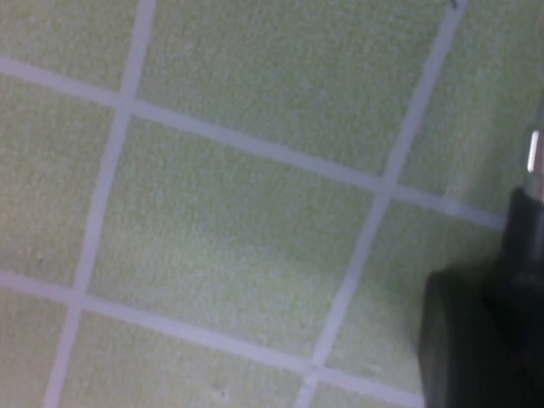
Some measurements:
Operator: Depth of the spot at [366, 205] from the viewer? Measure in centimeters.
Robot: 11.8 cm.
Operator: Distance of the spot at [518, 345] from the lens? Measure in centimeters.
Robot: 10.6 cm.
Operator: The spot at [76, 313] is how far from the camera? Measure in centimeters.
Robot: 12.8 cm.
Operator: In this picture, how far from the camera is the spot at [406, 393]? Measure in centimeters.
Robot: 13.0 cm.
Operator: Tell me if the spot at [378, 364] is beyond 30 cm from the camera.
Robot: No.
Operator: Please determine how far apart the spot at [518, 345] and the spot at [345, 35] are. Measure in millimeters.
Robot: 59 mm.
